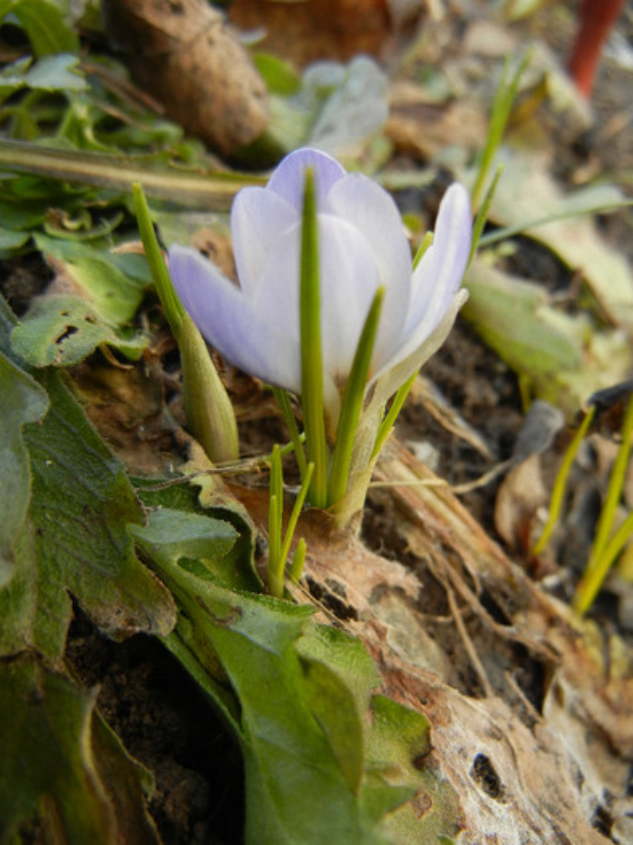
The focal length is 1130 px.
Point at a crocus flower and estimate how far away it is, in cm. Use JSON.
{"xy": [340, 277], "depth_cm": 15.1}
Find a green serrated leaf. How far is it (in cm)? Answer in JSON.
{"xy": [293, 712], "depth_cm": 15.5}
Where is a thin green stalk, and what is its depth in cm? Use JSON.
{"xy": [313, 348], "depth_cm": 14.9}
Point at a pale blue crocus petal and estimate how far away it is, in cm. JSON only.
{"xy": [434, 288], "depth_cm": 15.5}
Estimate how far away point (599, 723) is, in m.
0.22
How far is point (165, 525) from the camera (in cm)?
16.4
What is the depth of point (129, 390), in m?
0.19
